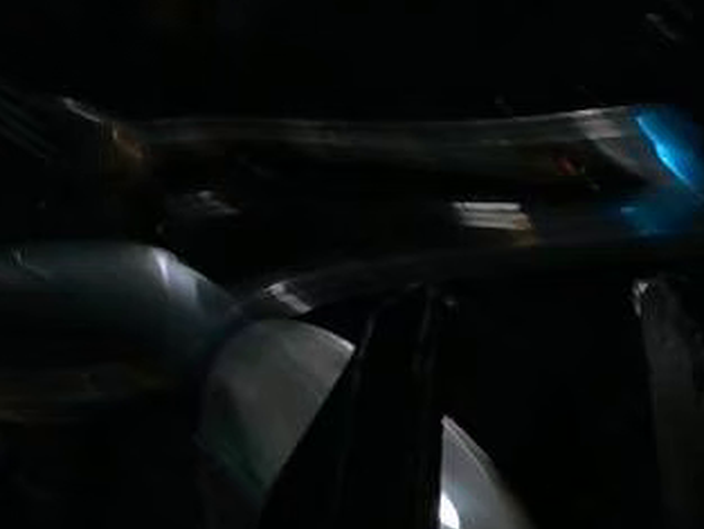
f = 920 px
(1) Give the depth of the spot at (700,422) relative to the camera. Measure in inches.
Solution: 3.1
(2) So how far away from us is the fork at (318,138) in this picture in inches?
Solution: 8.7
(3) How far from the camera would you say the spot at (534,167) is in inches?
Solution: 8.1
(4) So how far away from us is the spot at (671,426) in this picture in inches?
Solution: 3.2
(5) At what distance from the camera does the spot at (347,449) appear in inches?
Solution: 3.1
